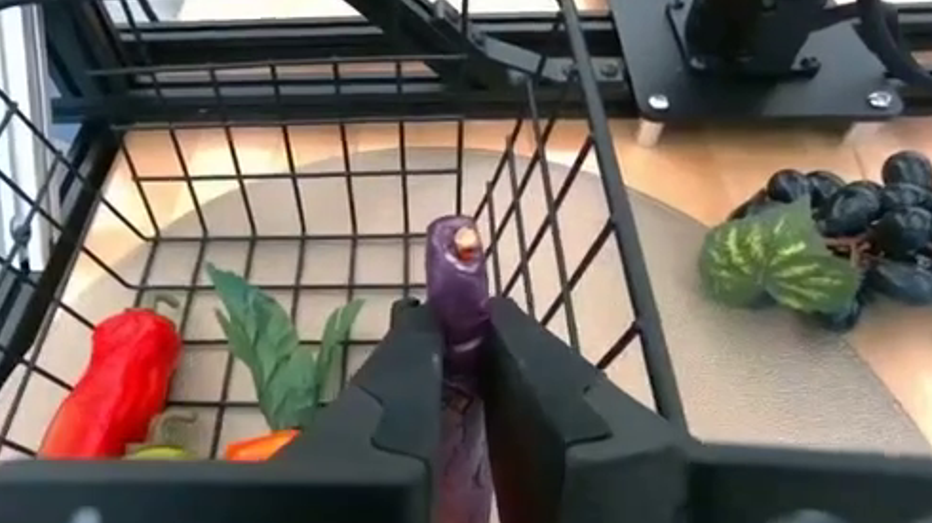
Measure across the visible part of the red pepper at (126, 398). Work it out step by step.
True size ≈ 3.1 cm
Edges: (82, 377), (156, 413)
Size in the image = √((156 − 82)² + (413 − 377)²) = 82 px
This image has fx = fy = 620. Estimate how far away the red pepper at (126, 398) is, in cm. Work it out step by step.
Depth = focal length × true size / size in the image = 620 × 3.1 / 82 = 23.4 cm
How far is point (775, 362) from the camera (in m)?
0.252
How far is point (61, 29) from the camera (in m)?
0.314
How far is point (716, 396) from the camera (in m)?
0.245
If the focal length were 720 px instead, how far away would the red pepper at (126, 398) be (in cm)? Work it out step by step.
Depth = focal length × true size / size in the image = 720 × 3.1 / 82 = 27.2 cm
